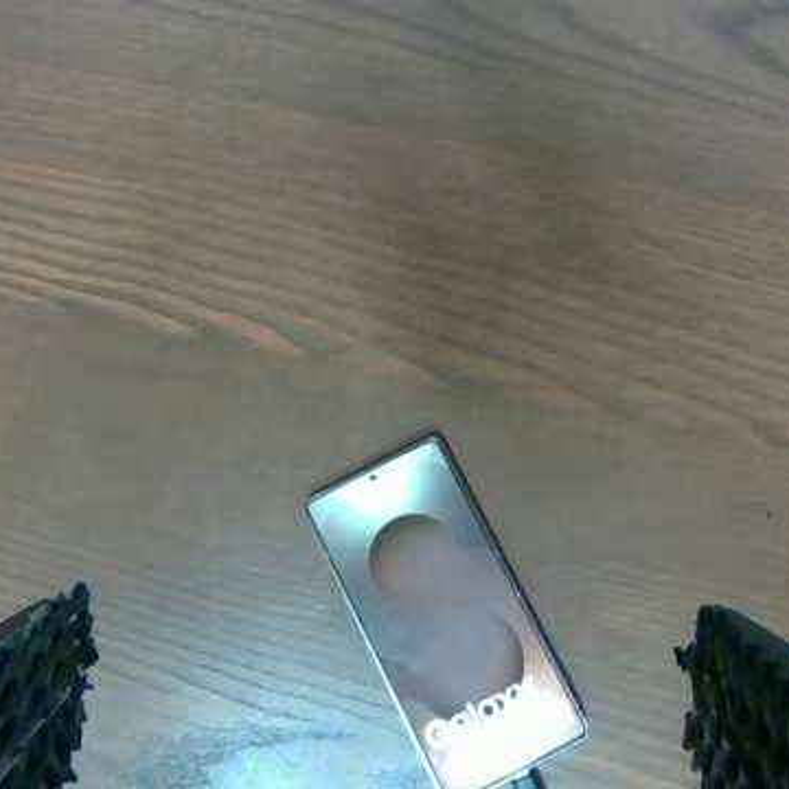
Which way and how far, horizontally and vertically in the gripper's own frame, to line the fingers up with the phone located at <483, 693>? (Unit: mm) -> right 39, then down 213
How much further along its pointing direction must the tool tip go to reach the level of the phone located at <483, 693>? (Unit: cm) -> 17.9
